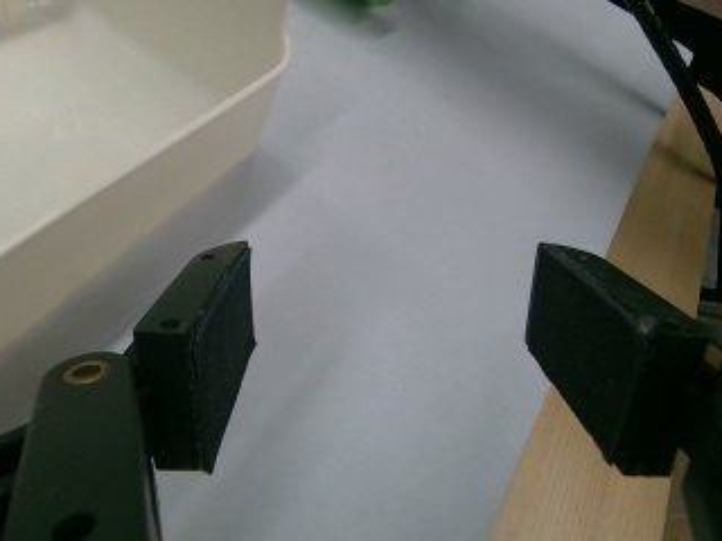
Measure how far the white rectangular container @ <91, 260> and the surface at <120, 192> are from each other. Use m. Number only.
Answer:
0.03
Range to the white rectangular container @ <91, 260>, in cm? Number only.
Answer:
15
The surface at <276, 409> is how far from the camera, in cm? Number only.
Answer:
16
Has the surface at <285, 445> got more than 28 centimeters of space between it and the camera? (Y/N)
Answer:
N
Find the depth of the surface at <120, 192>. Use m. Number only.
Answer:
0.13
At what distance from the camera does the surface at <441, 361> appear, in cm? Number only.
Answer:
19
